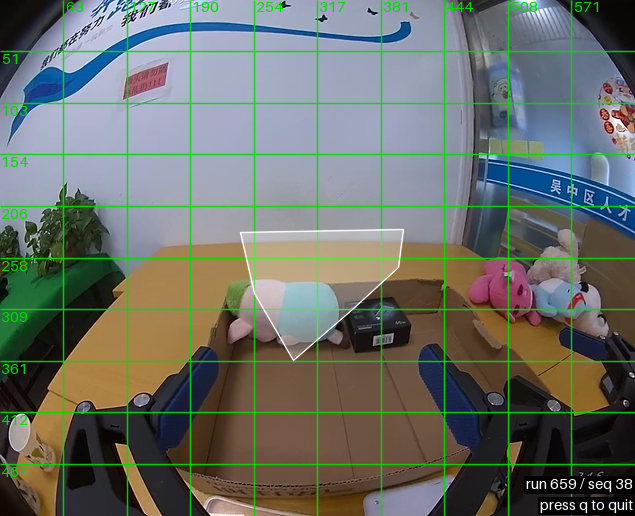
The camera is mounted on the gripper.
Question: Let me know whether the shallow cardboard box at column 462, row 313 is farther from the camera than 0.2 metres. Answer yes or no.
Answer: Yes

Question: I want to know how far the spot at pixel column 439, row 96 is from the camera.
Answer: From the viewpoint of this photo, the spot at pixel column 439, row 96 is 0.747 metres away.

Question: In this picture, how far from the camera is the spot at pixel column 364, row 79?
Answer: Looking through the camera, the spot at pixel column 364, row 79 is about 0.707 metres away.

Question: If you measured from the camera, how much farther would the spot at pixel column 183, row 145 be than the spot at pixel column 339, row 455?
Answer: The extra depth of the spot at pixel column 183, row 145 over the spot at pixel column 339, row 455 is 0.505 metres.

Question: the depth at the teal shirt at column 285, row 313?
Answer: The distance from the camera to the teal shirt at column 285, row 313 comes out to 0.360 metres.

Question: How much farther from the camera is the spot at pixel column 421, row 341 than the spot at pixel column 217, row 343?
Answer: From the viewpoint, the spot at pixel column 421, row 341 is farther than the spot at pixel column 217, row 343 by approximately 0.099 metres.

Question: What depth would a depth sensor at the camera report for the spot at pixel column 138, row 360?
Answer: The distance between the lens and the spot at pixel column 138, row 360 is 0.330 metres.

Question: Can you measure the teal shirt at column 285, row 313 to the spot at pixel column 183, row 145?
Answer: The spot at pixel column 183, row 145 lies at a distance from the teal shirt at column 285, row 313 of about 0.806 metres.

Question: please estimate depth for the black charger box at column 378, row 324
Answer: The black charger box at column 378, row 324 is at a depth of 0.389 metres.

